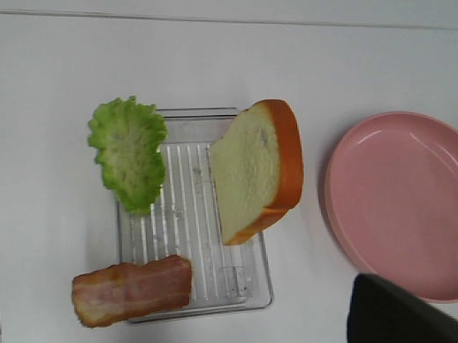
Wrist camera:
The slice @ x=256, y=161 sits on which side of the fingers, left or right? Right, no doubt.
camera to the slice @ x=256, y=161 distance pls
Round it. The camera is 36cm from the slice @ x=256, y=161.
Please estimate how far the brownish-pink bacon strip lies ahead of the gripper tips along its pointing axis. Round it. 21cm from the fingertips.
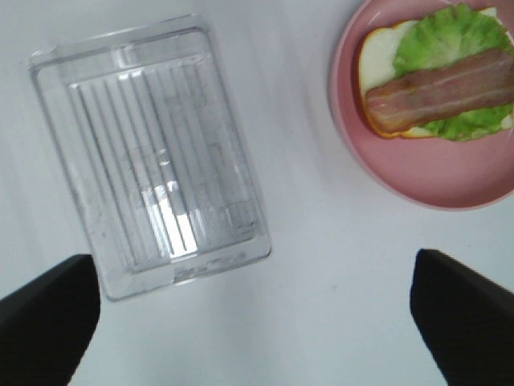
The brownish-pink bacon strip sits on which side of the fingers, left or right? Right, no doubt.
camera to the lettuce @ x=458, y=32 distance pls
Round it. The camera is 34cm from the lettuce @ x=458, y=32.
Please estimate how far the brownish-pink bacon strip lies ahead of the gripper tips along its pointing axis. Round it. 23cm from the fingertips.
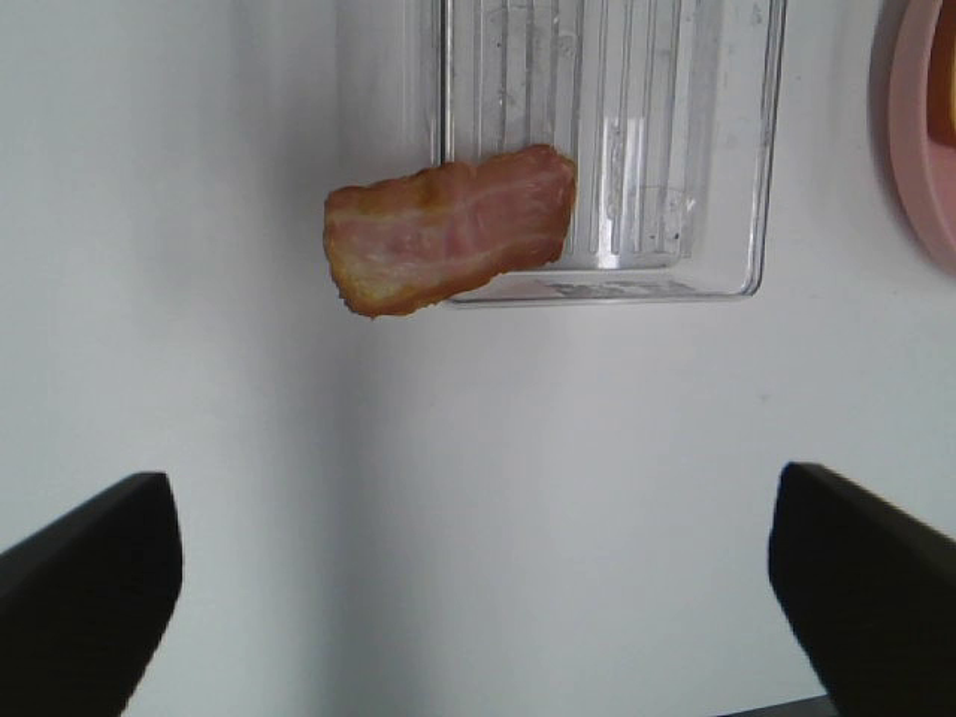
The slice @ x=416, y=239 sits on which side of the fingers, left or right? Left, no doubt.
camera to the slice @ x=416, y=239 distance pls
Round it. The camera is 24cm from the slice @ x=416, y=239.
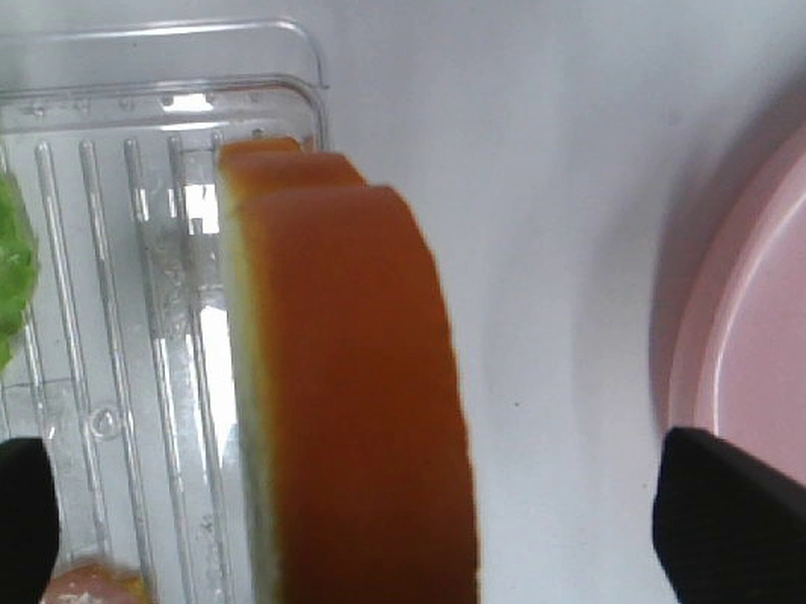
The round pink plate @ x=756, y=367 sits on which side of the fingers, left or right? Right, no doubt.
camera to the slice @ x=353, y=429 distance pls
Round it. The camera is 7cm from the slice @ x=353, y=429.
